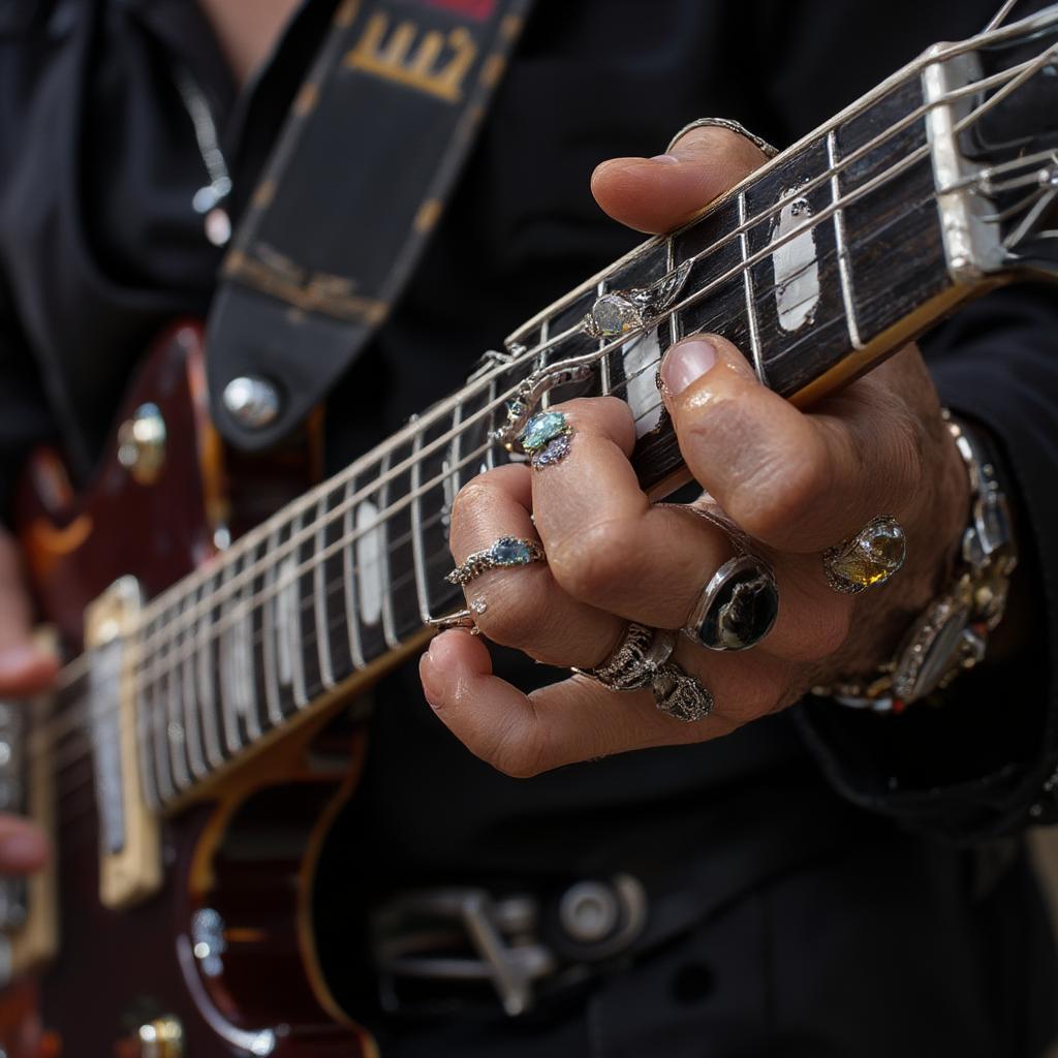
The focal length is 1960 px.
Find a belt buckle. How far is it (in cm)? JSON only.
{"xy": [479, 934], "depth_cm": 66.6}
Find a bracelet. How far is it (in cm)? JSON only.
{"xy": [956, 605], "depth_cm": 50.7}
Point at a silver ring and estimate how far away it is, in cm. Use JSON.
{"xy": [734, 596], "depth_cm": 43.0}
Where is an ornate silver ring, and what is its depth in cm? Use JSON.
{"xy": [724, 126], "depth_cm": 46.9}
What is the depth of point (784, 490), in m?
0.408
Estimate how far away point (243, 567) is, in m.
0.643
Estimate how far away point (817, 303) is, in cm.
42.2
